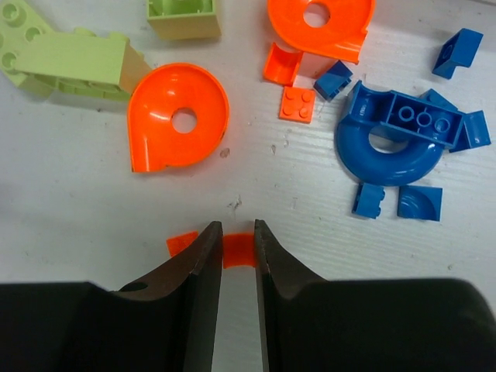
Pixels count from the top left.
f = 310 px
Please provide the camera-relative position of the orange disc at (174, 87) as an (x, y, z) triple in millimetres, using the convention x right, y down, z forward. -35, -47, 143
